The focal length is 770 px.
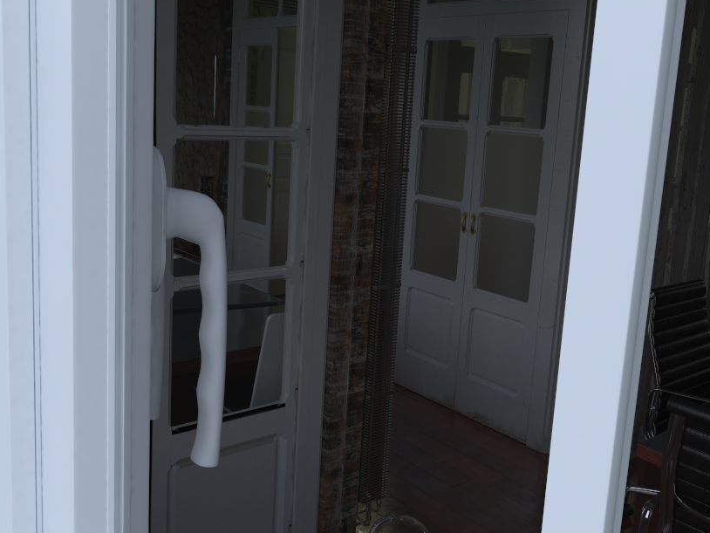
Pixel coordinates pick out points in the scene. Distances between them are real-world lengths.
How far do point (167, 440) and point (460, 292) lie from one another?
7.68ft

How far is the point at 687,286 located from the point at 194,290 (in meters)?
2.14

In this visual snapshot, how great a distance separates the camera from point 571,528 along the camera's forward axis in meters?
0.19

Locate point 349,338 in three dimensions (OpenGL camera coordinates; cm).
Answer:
(-2, -24, -262)

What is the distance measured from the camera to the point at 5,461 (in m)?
0.45

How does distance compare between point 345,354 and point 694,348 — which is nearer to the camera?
point 345,354

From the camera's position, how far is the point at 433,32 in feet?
14.0

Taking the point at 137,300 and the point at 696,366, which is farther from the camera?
the point at 696,366

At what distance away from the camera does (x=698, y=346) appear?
3320 millimetres

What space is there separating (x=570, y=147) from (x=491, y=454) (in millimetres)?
1563

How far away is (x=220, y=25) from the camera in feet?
6.97

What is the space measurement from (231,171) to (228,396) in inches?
27.4

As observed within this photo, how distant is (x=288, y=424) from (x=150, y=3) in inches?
89.6

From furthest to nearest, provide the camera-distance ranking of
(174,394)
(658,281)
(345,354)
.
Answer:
(658,281) → (345,354) → (174,394)

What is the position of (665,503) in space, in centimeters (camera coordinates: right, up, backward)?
(82, -62, -206)

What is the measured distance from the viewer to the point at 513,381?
4.08 metres

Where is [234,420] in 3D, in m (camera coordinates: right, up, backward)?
(-0.37, -0.47, -2.41)

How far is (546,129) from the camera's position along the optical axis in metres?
3.74

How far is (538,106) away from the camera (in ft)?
12.4

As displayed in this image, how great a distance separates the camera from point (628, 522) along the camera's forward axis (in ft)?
11.0

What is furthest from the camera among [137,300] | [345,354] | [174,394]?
[345,354]

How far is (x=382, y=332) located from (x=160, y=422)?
0.82 meters
